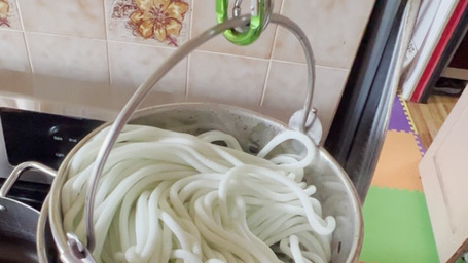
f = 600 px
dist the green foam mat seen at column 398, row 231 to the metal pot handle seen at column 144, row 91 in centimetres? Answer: 137.1
